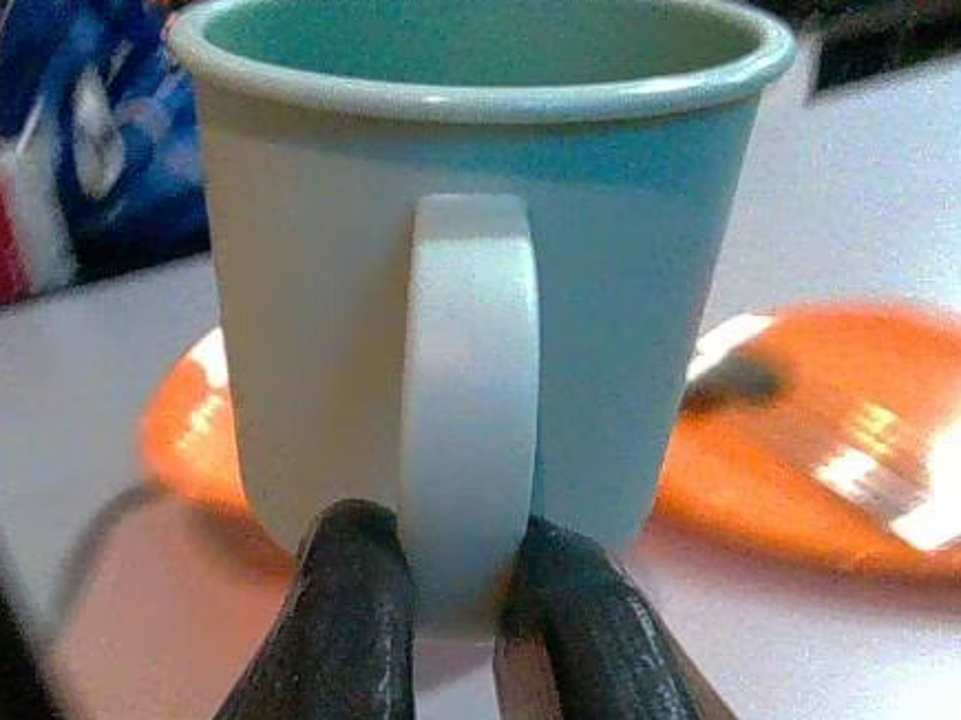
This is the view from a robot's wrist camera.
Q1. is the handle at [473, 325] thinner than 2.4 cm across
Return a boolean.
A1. True

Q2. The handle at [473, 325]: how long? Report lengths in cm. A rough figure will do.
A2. 5 cm

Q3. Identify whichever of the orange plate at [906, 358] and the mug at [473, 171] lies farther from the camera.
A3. The orange plate

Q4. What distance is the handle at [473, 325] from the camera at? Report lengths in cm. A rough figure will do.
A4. 9 cm

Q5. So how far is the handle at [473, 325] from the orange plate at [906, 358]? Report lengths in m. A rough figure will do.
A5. 0.41 m

